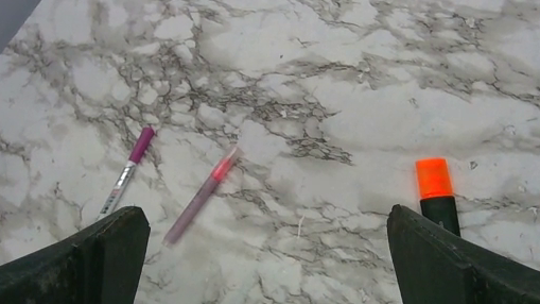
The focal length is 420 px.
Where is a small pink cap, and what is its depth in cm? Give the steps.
Location: (146, 133)
Edges: (132, 162), (150, 128)
Span in the image = sqrt((150 - 132)**2 + (162 - 128)**2) = 38 px
True span ~ 4.2 cm
Depth = focal length * true span / span in the image = 420 * 4.2 / 38 = 46.4 cm
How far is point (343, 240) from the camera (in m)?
0.365
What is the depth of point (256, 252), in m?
0.384
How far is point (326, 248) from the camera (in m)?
0.367
